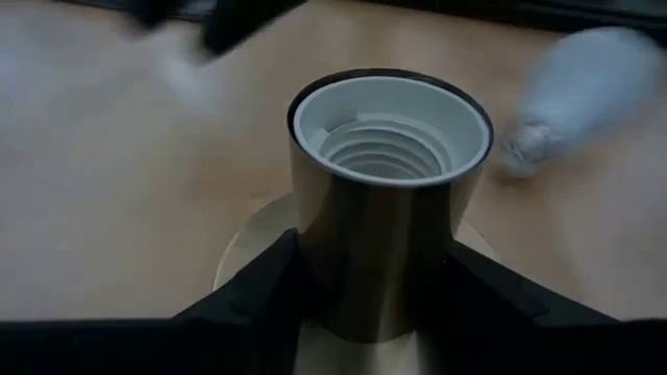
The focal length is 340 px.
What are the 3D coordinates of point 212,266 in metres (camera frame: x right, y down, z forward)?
(-0.047, 0.029, 0.127)

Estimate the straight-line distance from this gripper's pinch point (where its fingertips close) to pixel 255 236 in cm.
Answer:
5.1

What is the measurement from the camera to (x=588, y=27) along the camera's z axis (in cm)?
38.6

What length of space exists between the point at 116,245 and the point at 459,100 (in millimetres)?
131

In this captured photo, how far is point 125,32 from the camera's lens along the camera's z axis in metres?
0.268

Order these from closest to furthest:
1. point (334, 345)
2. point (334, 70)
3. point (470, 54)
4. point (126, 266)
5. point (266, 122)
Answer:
1. point (334, 345)
2. point (126, 266)
3. point (266, 122)
4. point (334, 70)
5. point (470, 54)

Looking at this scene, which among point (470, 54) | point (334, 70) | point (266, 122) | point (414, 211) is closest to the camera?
point (414, 211)

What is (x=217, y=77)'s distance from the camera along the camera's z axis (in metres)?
0.231

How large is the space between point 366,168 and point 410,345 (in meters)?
0.058

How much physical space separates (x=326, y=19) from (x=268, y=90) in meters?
0.157

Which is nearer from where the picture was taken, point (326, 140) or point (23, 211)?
point (326, 140)

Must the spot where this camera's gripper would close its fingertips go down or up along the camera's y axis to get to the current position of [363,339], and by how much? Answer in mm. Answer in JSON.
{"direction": "down", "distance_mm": 26}

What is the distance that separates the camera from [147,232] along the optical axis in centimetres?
13.5

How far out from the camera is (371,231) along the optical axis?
67 millimetres

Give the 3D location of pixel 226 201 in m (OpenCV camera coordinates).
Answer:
(-0.049, 0.005, 0.151)

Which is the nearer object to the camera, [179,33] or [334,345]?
[334,345]

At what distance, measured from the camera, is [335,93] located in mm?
80

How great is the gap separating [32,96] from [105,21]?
4.93 inches

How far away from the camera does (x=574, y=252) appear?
0.150 meters

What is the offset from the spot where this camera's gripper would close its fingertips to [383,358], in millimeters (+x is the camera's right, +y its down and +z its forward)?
(4, 32, -8)

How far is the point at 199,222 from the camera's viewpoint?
0.464 feet

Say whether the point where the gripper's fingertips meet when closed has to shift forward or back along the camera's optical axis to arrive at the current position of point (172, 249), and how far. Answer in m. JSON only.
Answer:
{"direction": "forward", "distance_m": 0.021}

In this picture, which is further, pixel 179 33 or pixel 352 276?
pixel 179 33

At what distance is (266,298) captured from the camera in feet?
0.211

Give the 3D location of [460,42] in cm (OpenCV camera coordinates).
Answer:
(12.2, -14.5, 32.9)

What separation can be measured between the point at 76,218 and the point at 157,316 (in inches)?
2.38
